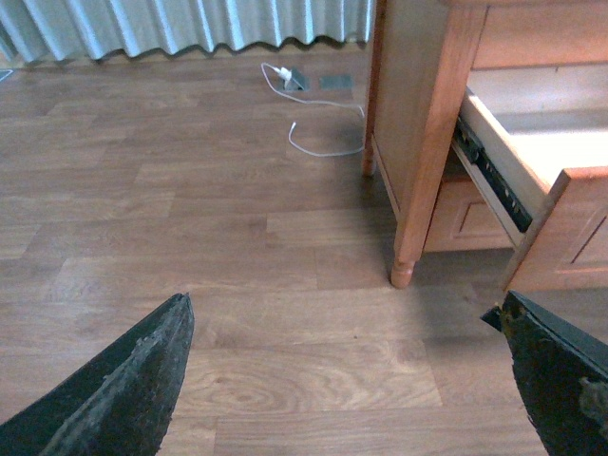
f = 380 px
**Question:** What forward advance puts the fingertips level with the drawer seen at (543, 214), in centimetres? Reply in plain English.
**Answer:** Roughly 19.5 cm ahead of the tips.

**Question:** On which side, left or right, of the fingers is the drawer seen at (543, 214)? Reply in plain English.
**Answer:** Right.

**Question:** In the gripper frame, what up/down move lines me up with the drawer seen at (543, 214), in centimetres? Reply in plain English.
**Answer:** The gripper should go 7.0 cm down.

